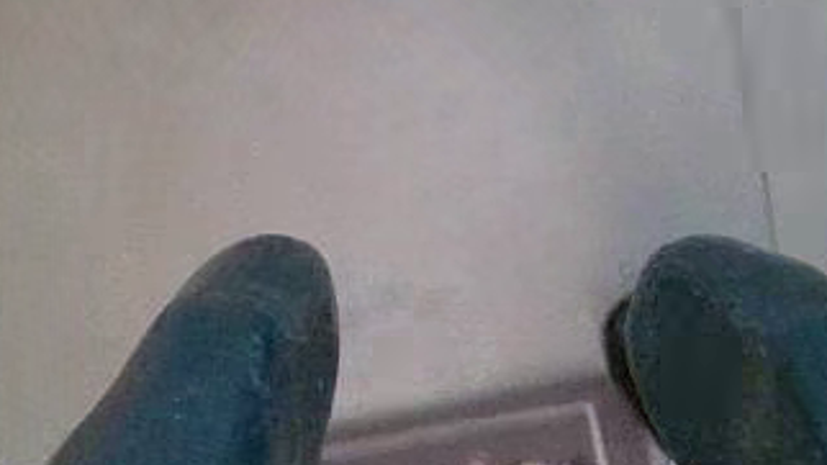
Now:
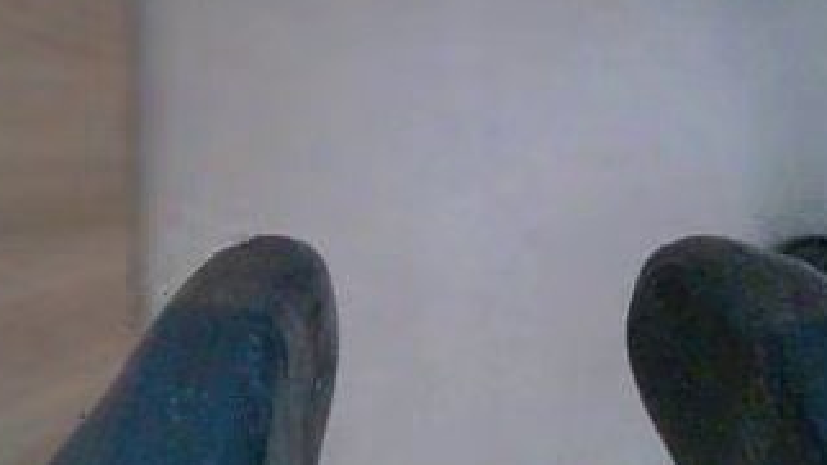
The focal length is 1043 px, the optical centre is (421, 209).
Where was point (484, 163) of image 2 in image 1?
[215, 45]
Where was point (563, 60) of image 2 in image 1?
out of view
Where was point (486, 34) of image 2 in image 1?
out of view
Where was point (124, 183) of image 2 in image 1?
out of view
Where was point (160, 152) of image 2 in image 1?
out of view
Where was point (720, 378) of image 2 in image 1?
on the gripper
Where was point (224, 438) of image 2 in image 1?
on the gripper
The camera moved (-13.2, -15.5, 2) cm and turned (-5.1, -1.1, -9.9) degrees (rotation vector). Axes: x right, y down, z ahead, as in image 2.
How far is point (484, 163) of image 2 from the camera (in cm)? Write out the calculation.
Match in image 1: (215, 45)
Lens distortion: small
Corrected for the turn = (215, 45) rotated by (5.1, 1.1, 9.9) degrees = (272, -83)
Shift in y = -83 - 163 = -246 px
Pixels from centre = -83 - 209 = -292 px
Depth = (focal length × move down - pixels from centre × move ahead) / shift = (1043 × (-15.5) - (-292) × 2) / (-246) = (-16166.5 - (-584)) / (-246) = -15582.5 / (-246) = 63.3 cm
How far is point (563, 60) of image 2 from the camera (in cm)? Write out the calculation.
Match in image 1: out of view, so can't triangulate
Depth ≈ 62.3 cm
